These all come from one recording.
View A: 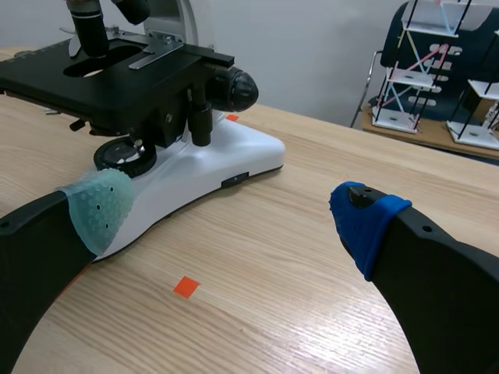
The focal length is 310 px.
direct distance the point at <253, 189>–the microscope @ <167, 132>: 0.14 meters.
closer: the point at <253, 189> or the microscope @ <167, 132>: The microscope @ <167, 132>.
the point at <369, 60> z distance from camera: 1.33 meters.
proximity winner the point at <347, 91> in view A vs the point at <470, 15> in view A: The point at <470, 15> in view A.
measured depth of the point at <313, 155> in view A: 0.49 meters.
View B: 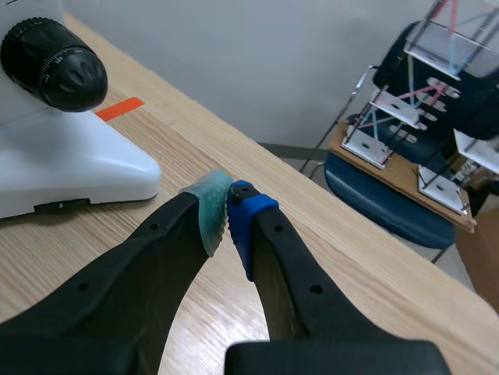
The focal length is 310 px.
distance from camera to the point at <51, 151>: 0.26 meters.
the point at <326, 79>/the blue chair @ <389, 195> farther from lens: The point at <326, 79>.
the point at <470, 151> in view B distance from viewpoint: 0.91 meters.
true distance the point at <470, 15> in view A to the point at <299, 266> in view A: 1.13 meters.
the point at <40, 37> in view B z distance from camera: 0.20 meters.
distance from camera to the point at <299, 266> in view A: 0.33 meters.
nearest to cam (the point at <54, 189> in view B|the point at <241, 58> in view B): The point at <54, 189> in view B.
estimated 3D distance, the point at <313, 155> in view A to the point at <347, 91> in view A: 1.07 meters.
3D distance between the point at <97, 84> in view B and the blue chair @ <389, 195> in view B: 0.92 meters.
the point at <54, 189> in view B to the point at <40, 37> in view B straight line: 0.12 meters.
